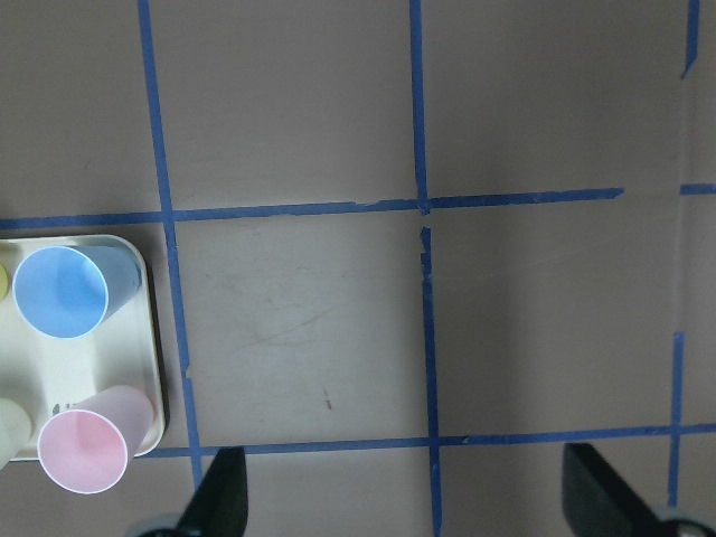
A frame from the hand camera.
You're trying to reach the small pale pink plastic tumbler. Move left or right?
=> Left.
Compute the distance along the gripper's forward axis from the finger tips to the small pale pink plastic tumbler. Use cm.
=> 29.9 centimetres.
